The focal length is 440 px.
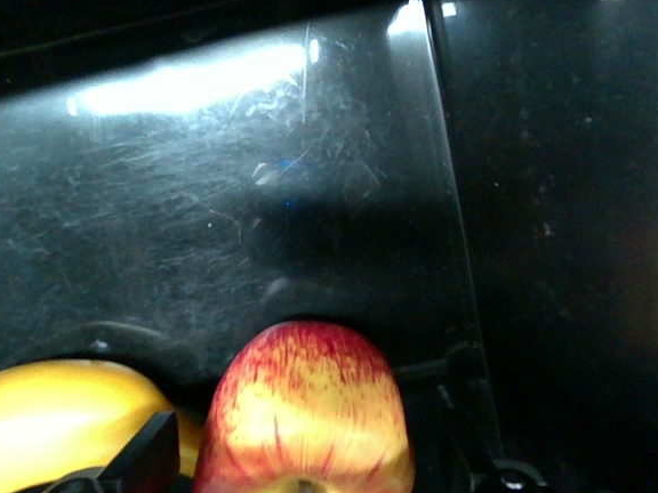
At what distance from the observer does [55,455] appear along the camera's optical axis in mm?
145

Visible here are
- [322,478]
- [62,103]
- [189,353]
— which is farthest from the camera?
[189,353]

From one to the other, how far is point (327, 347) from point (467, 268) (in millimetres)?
68

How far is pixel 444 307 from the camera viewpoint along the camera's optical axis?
0.590 feet

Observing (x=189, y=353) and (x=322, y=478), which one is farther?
(x=189, y=353)

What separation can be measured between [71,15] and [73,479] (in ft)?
0.446

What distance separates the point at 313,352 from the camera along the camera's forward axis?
144 mm

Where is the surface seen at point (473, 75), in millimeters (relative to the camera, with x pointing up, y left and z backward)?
(52, -44, -134)

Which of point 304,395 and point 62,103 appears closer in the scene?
point 304,395

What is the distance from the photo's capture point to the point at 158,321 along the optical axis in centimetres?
17.4

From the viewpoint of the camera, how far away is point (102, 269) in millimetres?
169

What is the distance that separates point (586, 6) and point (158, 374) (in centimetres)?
18.1

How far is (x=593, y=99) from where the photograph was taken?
87mm

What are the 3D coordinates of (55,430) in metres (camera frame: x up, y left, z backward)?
(-0.060, 0.089, -0.145)

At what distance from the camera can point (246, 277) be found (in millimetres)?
173

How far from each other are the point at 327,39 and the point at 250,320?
0.108 meters

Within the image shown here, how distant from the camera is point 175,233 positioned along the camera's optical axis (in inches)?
6.58
